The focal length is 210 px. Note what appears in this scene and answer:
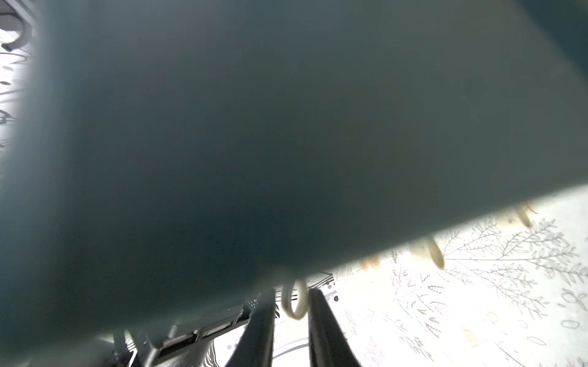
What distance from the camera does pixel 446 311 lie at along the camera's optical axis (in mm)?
241

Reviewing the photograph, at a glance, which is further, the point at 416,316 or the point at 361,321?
the point at 361,321

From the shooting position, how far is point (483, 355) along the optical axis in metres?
0.208

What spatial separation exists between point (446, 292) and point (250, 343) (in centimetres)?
26.7

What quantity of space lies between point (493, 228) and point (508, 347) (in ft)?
0.338

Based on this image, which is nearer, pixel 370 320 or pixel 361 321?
pixel 370 320

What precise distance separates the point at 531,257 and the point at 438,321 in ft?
0.465

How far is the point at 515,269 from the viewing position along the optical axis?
17.1 cm

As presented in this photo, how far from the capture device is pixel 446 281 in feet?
0.770

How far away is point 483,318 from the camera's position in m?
0.202

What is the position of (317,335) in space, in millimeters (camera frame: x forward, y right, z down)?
(69, 9, 48)

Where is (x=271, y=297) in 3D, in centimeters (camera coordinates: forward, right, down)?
(8.7, -0.8, 4.5)

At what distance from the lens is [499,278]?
18.3 cm

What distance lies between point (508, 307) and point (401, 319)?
0.560 feet

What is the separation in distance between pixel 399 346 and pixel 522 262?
25.5 cm

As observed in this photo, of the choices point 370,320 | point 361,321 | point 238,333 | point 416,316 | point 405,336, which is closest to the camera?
point 416,316

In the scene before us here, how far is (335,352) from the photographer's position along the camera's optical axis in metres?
0.060

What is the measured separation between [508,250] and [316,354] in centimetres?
20.5

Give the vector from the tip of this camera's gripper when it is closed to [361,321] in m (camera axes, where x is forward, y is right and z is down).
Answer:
(0.352, 0.153, 0.230)

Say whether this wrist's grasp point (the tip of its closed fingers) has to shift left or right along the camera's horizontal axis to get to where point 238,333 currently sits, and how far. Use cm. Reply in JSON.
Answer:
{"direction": "left", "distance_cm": 14.4}

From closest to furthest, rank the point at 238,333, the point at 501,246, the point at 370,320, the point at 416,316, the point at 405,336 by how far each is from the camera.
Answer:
1. the point at 501,246
2. the point at 416,316
3. the point at 405,336
4. the point at 370,320
5. the point at 238,333

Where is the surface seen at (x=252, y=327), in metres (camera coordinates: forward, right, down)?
(0.072, -0.013, 0.047)

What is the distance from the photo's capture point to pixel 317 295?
87mm

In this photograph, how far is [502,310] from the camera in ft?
0.607

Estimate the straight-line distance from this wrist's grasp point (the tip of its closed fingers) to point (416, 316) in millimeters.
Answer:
289
